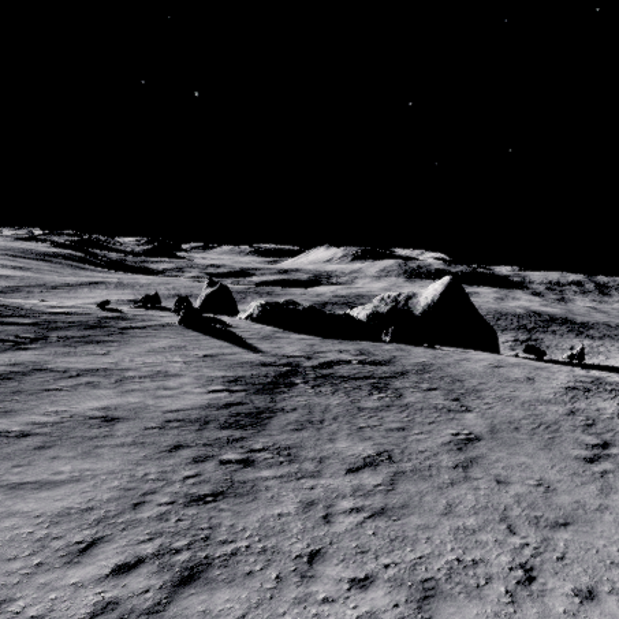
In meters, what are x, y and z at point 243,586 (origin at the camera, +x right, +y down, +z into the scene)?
(-1.05, 4.68, 8.08)

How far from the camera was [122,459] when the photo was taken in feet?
40.6

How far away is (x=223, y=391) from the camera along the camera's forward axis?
18.0m

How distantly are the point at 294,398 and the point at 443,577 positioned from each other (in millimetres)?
9971

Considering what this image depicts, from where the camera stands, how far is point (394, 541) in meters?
9.37

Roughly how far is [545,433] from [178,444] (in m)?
12.6

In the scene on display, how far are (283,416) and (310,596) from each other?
8.19 meters

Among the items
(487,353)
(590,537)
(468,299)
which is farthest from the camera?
(468,299)

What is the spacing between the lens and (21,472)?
11568 mm

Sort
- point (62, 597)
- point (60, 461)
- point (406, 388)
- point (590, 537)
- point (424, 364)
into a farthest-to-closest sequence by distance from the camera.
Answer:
point (424, 364) → point (406, 388) → point (60, 461) → point (590, 537) → point (62, 597)

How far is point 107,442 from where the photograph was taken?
1333 cm

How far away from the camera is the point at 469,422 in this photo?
1631 cm

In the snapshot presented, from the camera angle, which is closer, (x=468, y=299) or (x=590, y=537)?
(x=590, y=537)

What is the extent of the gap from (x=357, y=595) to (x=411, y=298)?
3453 centimetres

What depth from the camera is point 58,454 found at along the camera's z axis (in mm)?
12502

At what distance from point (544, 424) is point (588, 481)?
4540 mm

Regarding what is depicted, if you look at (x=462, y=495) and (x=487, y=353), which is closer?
(x=462, y=495)

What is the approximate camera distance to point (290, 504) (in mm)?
10595

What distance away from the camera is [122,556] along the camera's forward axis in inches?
346

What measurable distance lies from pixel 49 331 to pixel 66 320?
2.74 m

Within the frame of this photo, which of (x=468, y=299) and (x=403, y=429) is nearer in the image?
(x=403, y=429)

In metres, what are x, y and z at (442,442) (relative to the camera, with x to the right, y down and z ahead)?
(4.44, 4.35, 14.51)

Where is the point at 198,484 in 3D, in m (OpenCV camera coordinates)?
(-2.58, 4.17, 11.33)
